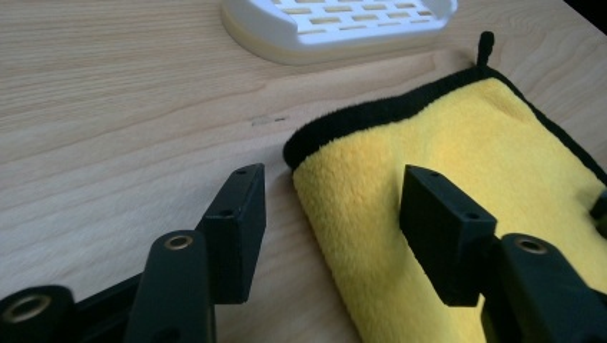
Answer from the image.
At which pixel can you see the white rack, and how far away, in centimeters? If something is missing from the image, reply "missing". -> (337, 22), 18 centimetres
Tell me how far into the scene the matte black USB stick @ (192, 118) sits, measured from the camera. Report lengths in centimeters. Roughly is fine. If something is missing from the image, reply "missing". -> missing
